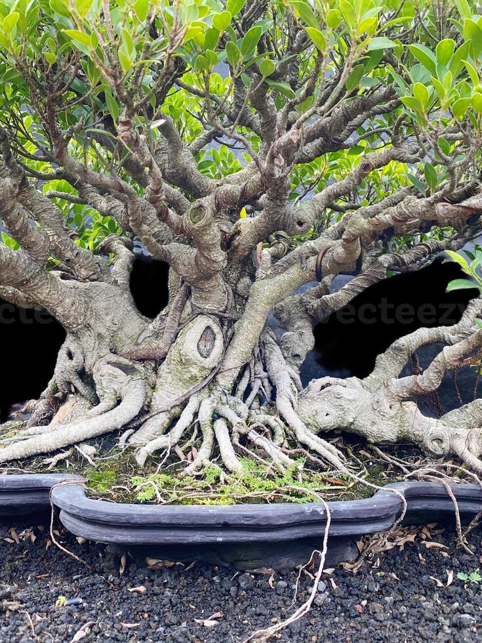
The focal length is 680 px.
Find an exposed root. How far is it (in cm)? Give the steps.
Pixel: (171, 435)
Edges: (138, 463), (199, 403)
Size in the image = √((199 - 138)² + (463 - 403)²) = 86 px
True size ≈ 11.5 cm
Distance = focal length × true size / size in the image = 680 × 11.5 / 86 = 90.9 cm
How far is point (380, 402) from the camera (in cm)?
95.8
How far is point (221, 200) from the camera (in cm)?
98.1
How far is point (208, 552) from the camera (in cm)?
79.5
